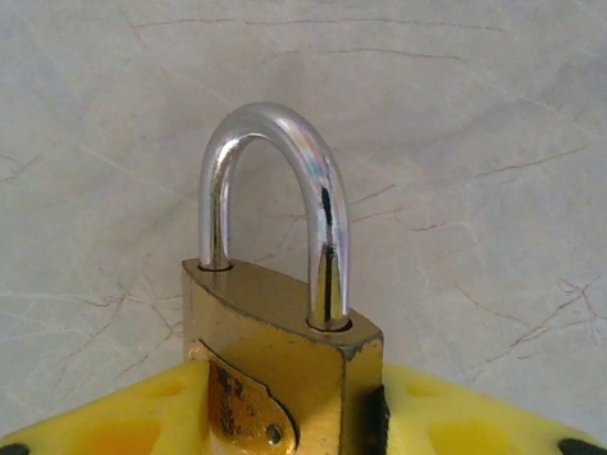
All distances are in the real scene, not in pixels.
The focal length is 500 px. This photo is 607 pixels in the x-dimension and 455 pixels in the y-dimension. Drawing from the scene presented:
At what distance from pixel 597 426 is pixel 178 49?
0.449 feet

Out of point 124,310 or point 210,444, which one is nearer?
point 210,444

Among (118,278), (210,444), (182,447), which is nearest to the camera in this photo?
(182,447)

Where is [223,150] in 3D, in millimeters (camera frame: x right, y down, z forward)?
(-15, -14, 91)

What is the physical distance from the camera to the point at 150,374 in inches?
4.46

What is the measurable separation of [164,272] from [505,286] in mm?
78

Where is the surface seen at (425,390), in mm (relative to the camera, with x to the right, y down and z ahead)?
(19, 25, 80)

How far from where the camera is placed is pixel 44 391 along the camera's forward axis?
0.111 meters

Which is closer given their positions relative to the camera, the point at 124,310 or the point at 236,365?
the point at 236,365

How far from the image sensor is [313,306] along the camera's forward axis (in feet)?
0.257

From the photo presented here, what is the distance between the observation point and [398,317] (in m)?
0.118

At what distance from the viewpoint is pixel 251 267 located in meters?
0.101

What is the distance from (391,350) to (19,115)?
0.311 feet

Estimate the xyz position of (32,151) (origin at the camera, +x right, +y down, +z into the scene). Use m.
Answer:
(-0.055, -0.015, 0.098)

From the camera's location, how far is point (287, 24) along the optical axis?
0.099m

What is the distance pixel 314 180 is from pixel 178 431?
0.131 feet

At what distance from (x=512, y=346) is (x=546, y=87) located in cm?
6.1

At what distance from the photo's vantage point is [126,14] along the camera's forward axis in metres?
0.094

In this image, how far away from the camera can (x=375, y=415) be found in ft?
0.252

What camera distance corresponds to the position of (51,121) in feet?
0.318

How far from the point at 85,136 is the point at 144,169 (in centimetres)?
1.3

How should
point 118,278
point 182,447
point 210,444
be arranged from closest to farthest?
point 182,447, point 210,444, point 118,278
